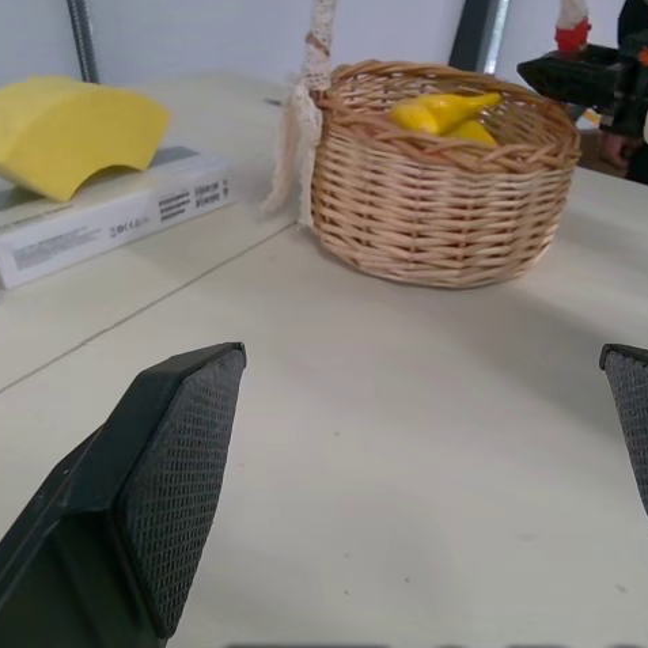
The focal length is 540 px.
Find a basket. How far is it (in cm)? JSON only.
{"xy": [438, 185], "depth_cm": 32.7}
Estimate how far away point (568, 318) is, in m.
0.36
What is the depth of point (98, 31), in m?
0.86
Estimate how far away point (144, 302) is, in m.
0.33
